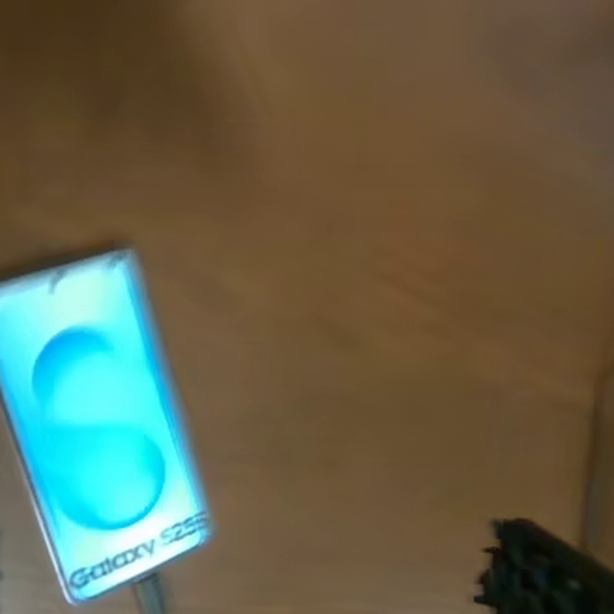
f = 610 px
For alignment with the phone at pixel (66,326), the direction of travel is left.
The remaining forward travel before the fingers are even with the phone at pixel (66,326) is 16.7 cm.
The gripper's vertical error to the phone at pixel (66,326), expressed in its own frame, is 3.9 cm down.
